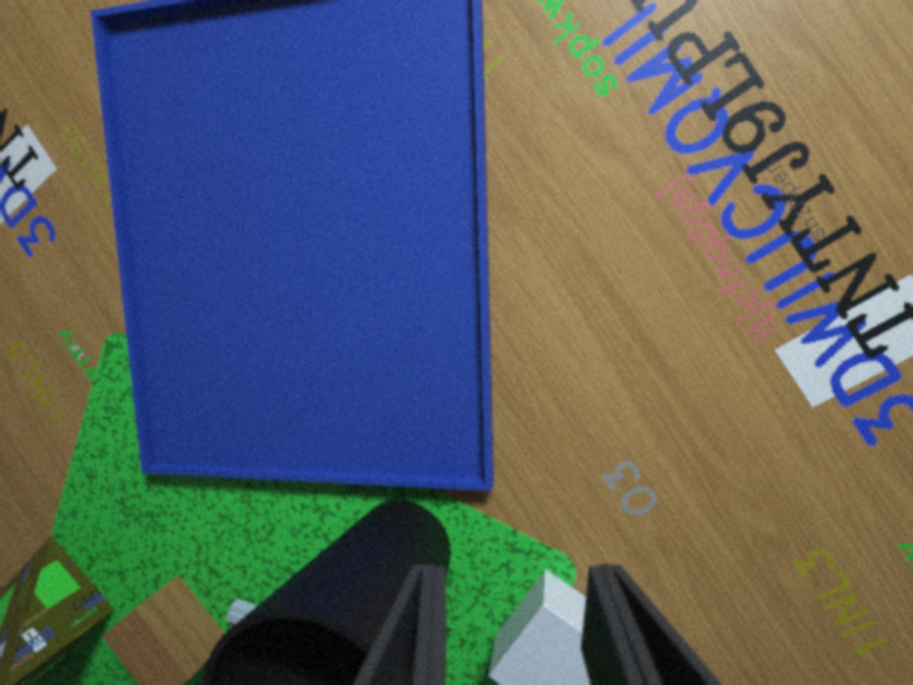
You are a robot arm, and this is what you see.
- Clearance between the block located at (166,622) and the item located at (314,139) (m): 0.069
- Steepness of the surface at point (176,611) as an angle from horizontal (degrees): 90
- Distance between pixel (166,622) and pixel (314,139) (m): 0.280
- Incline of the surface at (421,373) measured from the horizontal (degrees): 0
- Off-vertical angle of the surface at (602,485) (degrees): 90
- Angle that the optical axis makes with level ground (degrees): 76
